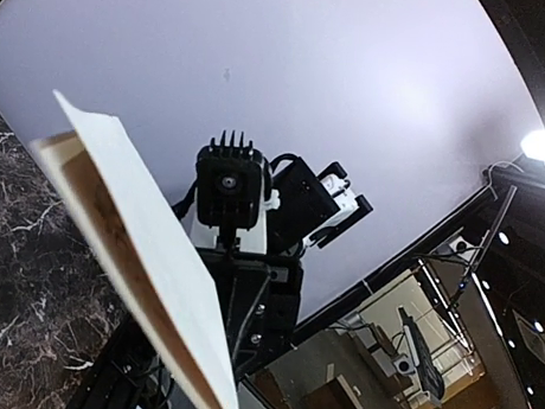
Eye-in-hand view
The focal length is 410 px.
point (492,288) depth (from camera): 485.6 cm
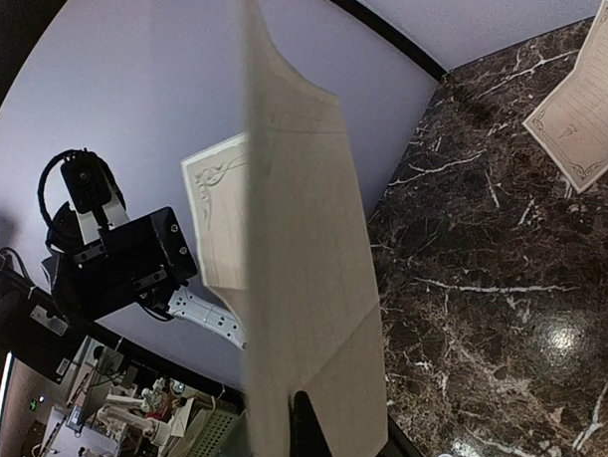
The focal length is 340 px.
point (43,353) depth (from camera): 66.8 cm
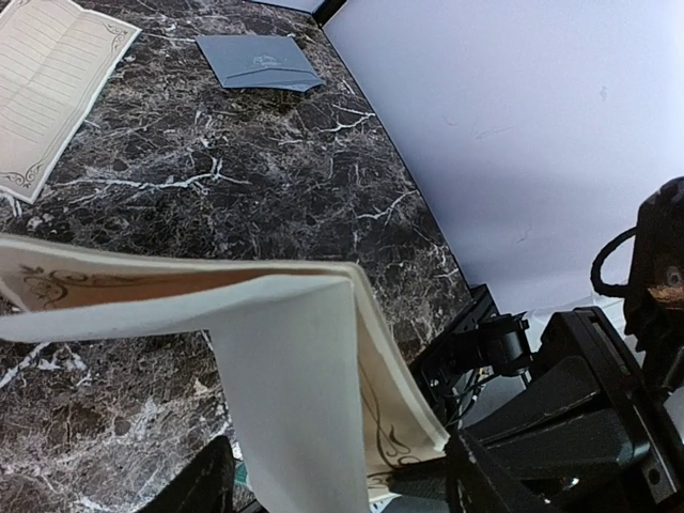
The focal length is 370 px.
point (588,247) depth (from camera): 55.3 cm
